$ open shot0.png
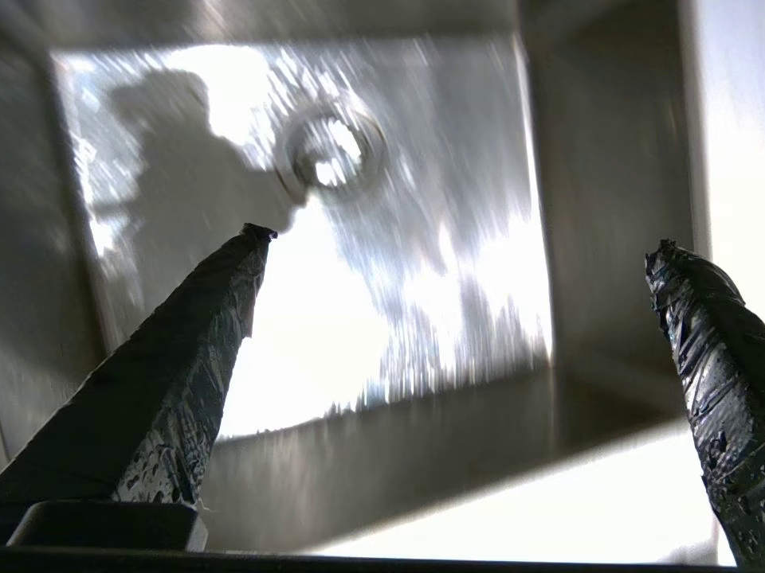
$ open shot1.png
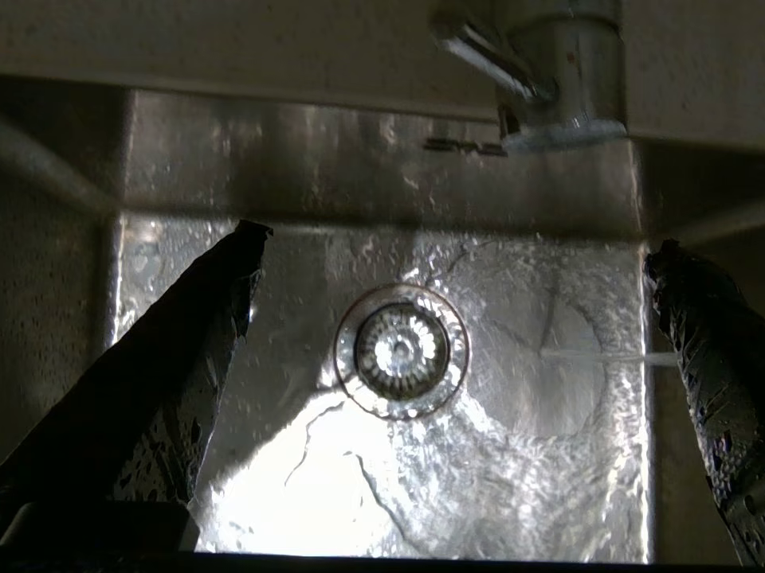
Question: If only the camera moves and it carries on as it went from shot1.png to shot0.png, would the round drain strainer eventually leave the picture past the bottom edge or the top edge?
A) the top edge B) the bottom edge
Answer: A

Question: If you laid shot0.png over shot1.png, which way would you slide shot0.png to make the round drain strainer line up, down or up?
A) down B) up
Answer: A

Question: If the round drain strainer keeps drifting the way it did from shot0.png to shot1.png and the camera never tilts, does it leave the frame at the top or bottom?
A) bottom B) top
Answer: A

